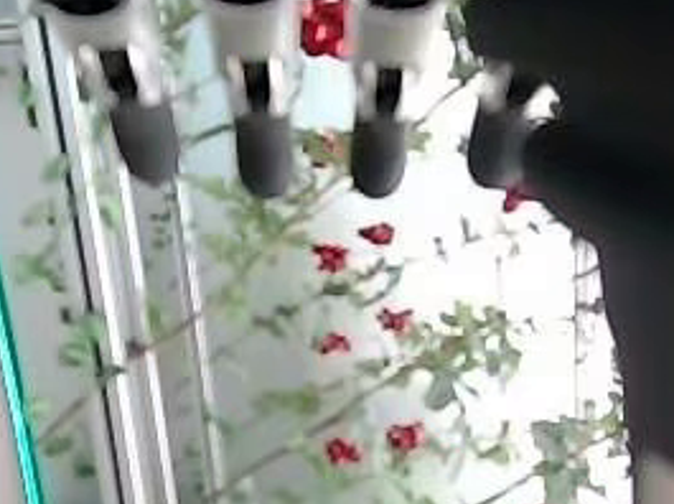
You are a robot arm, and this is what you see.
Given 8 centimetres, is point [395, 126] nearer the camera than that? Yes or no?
no
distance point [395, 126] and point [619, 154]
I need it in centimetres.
11.8
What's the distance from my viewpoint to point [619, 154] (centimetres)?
6.4
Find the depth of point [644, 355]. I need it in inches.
2.7
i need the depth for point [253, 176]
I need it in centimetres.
19.4
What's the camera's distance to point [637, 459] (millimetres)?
73
